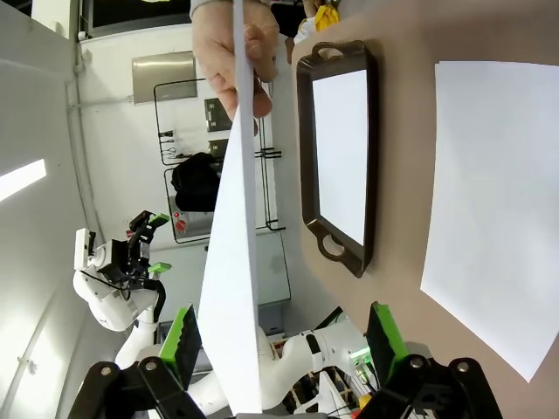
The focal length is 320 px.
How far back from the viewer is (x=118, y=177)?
3.661 metres

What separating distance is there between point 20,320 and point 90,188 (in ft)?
7.267

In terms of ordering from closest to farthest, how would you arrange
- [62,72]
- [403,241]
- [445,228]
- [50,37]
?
[445,228] < [403,241] < [50,37] < [62,72]

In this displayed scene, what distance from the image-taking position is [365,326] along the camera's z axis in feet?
1.914

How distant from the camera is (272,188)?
4.438 metres

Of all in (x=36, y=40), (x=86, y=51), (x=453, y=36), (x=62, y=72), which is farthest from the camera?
(x=86, y=51)

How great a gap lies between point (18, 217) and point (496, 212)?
295.6cm

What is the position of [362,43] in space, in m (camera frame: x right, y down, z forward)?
(0.116, -0.246, 0.386)

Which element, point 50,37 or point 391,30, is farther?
point 50,37

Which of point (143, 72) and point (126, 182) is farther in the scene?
point (126, 182)

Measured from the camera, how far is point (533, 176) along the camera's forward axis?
8.37 inches

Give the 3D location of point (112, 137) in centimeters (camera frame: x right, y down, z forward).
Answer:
(-212.7, -101.0, 348.6)

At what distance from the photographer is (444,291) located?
0.356m

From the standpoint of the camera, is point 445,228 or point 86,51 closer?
point 445,228

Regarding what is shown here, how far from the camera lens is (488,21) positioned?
0.209 m

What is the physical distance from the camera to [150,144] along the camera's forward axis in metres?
3.650

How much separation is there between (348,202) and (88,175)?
3967 millimetres

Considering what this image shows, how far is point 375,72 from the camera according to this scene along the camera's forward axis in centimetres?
40.3

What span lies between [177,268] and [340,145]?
416.3 centimetres

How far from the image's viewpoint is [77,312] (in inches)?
108.90

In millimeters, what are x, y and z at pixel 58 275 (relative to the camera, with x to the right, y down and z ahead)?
(-2202, 576, 2532)

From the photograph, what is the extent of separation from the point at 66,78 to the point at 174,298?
3387mm

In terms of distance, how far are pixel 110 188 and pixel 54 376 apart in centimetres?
246.3
